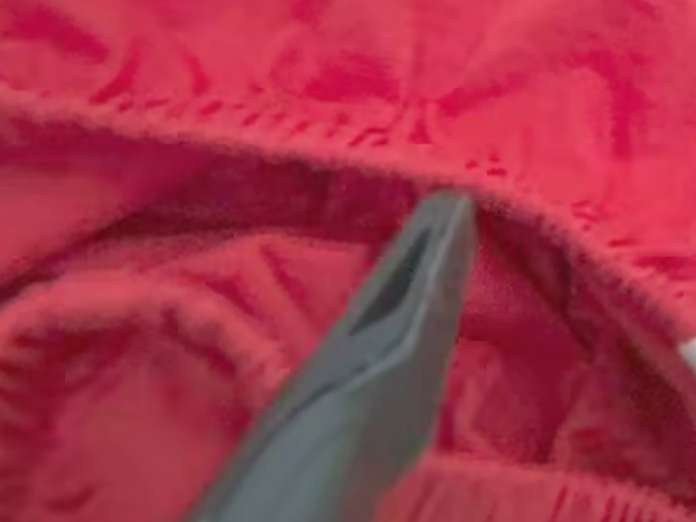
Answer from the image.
**Let me know the depth of pixel (521, 505). Report lengths in m. Round it. Just the number.**
0.10

**Tell me how far into the scene pixel (529, 108) sits, measured from the camera. Report lengths in m. Round it. Just the number.**
0.12

**Compute the depth of pixel (633, 141) in camera coordinates. Report lengths in m. Round it. Just the number.**
0.13

**pixel (670, 118) or pixel (391, 340) nearer to camera**
pixel (391, 340)

**Is pixel (647, 132) out past 0.18 m from the camera? True or false?**
false

**Work out how far pixel (90, 253) is from the camera's viewpoint. Report lengths in m. Round it. Just the number.**
0.13

**What is the Euclidean distance between pixel (529, 108) and pixel (391, 340)? Report lengths in m. Round it. Just the number.**
0.05

